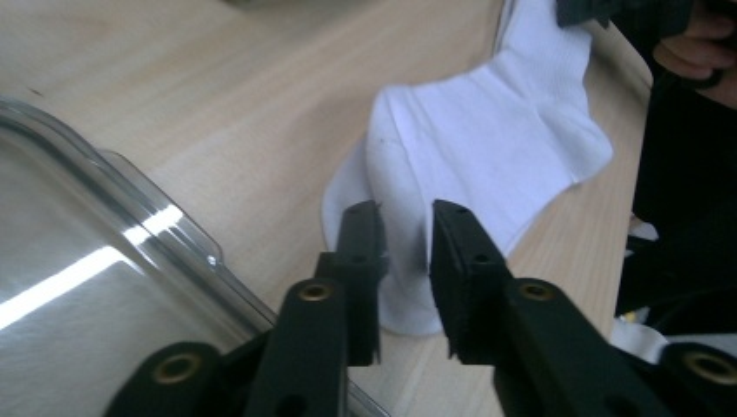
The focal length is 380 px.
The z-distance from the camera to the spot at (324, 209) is 134 mm.
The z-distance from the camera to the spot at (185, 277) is 102 mm.
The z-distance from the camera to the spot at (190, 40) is 133 mm.
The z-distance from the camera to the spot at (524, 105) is 221 mm.
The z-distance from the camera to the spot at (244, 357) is 63 mm.
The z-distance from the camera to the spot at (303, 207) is 130 mm.
